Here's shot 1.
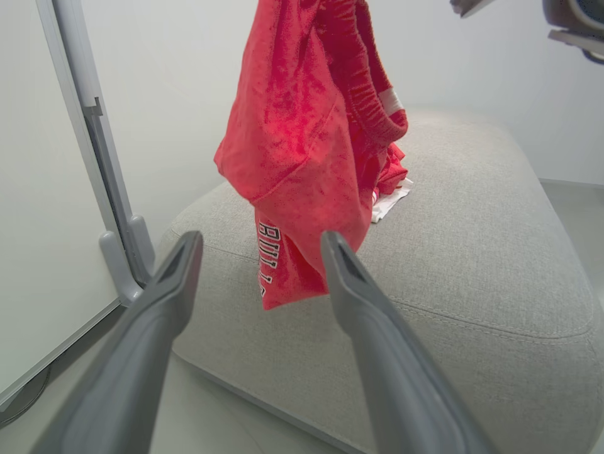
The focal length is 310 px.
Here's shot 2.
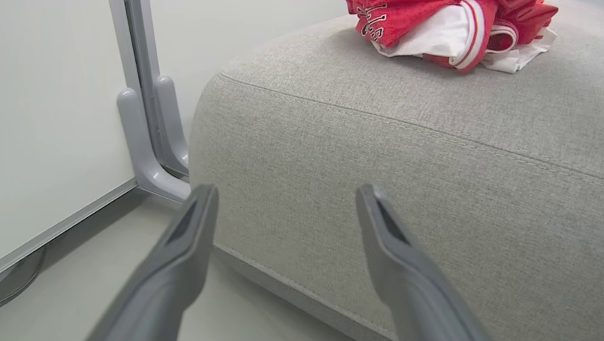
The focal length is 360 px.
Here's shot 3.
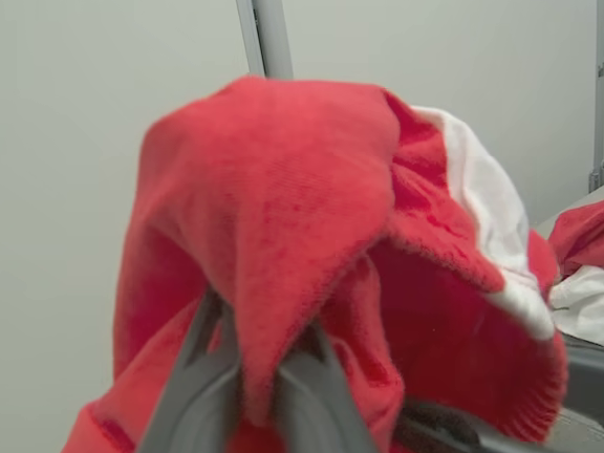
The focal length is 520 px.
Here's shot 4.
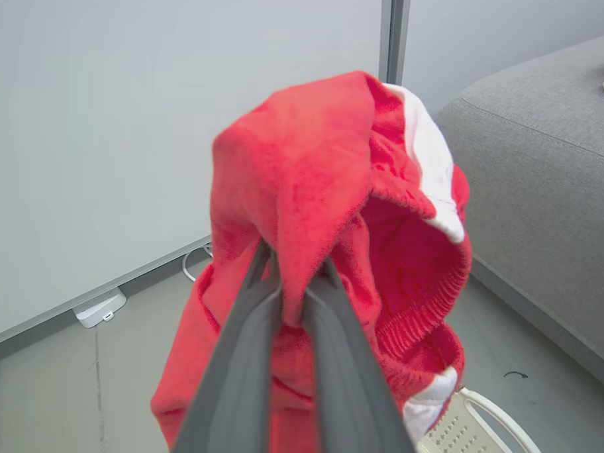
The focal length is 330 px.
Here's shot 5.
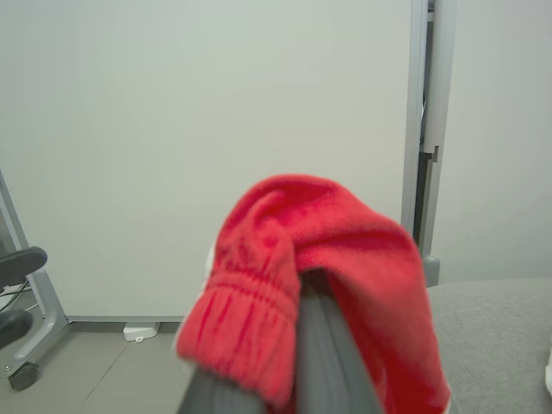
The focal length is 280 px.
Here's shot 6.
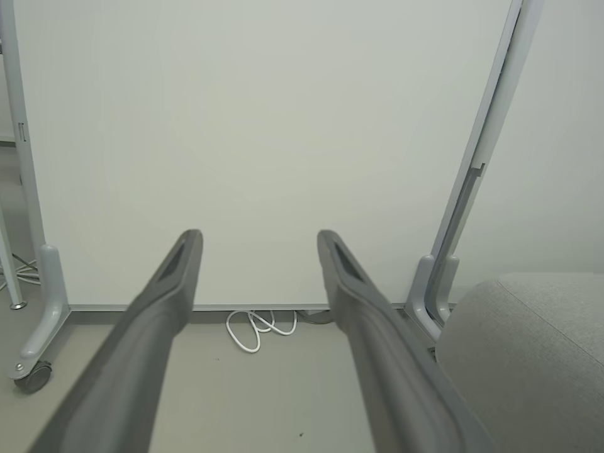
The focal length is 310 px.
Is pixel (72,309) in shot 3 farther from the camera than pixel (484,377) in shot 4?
yes
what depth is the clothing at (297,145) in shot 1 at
about 15.4 cm
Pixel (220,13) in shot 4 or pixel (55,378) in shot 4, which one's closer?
pixel (220,13) in shot 4
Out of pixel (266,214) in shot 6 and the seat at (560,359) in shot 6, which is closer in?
the seat at (560,359) in shot 6
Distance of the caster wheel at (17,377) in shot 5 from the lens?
about 68.0 cm
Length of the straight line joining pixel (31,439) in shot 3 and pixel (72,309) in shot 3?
about 17.0 cm
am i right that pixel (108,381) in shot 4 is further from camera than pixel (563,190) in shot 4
yes
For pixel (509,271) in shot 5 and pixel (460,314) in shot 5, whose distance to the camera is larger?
pixel (509,271) in shot 5
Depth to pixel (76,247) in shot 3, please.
about 60.2 cm
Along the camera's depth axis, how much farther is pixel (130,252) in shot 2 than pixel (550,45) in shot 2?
about 23.9 cm
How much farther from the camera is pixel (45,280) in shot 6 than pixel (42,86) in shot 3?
9.8 cm
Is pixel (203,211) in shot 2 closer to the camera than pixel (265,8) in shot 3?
yes
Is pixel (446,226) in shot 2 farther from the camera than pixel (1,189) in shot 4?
no
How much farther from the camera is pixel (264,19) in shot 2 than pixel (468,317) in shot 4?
28.4 cm
